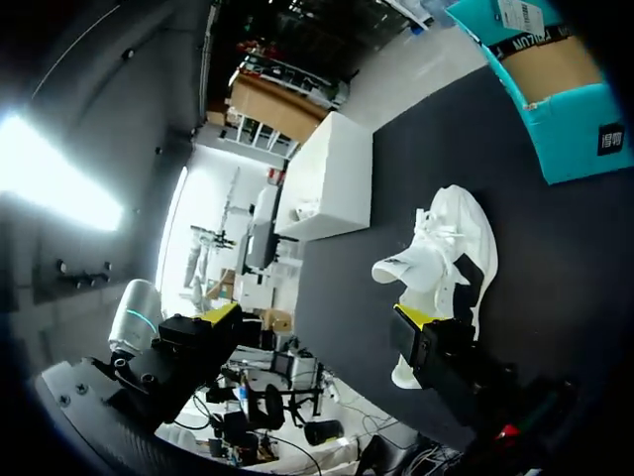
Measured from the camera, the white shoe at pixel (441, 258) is 21.1 cm away.
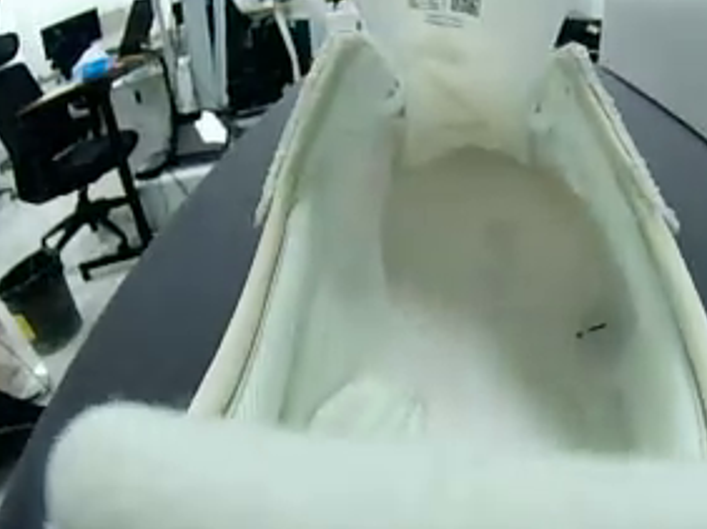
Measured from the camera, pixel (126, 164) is 182.6 cm away.
